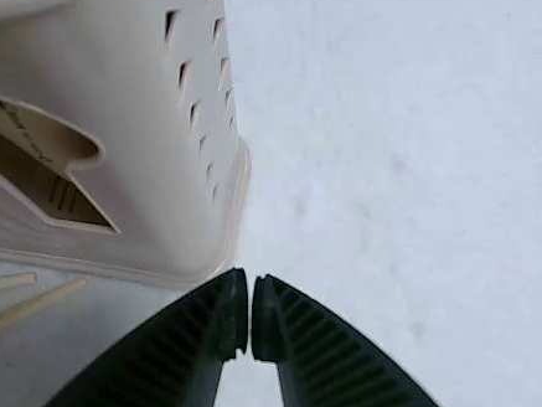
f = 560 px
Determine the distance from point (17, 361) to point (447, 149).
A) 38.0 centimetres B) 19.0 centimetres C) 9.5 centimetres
B)
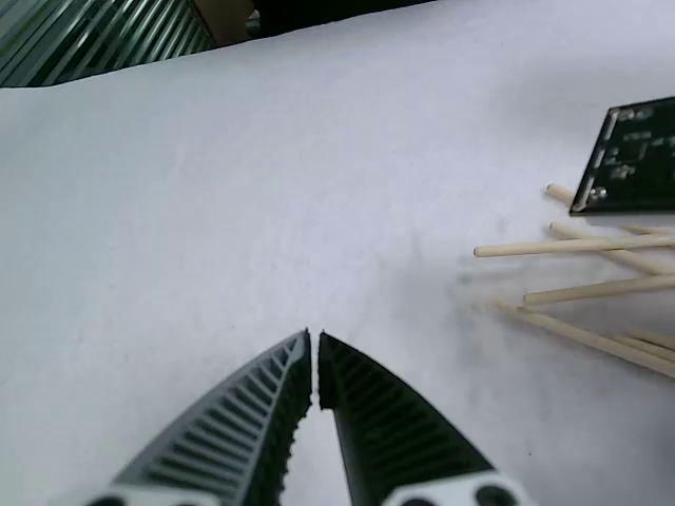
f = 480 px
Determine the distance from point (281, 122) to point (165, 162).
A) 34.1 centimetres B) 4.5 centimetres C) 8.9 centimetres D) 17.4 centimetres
C)
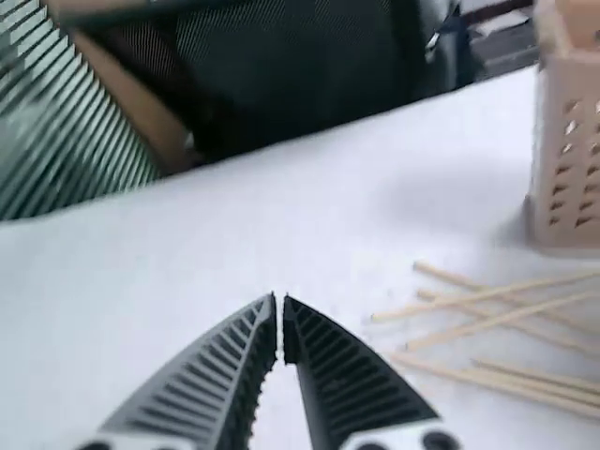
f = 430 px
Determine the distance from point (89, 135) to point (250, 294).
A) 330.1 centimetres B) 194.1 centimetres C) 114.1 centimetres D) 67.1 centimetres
D)
